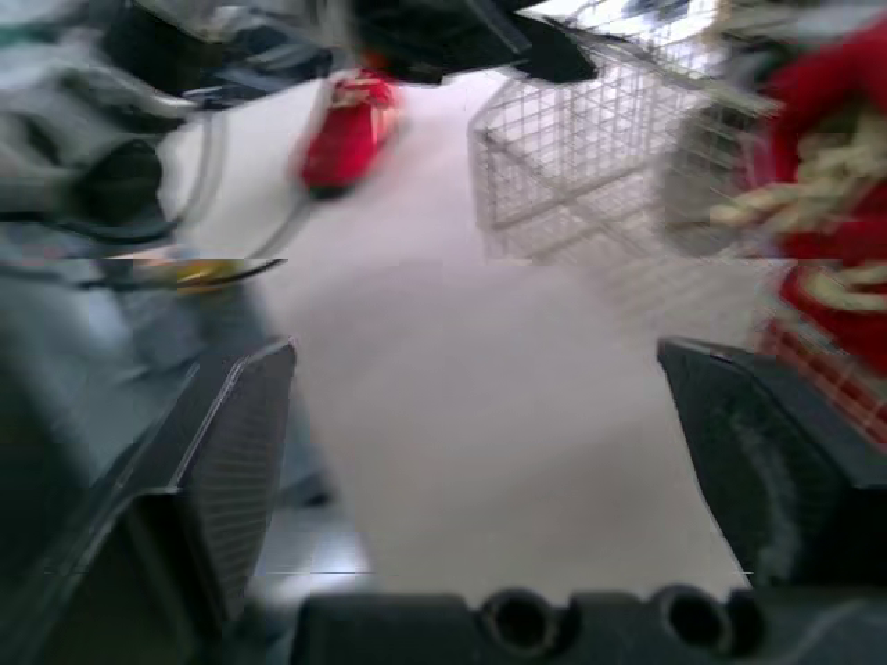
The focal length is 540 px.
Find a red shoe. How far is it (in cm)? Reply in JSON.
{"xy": [362, 121], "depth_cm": 47.4}
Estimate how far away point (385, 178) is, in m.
0.483
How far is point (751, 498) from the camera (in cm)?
7.3
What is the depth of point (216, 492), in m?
0.066
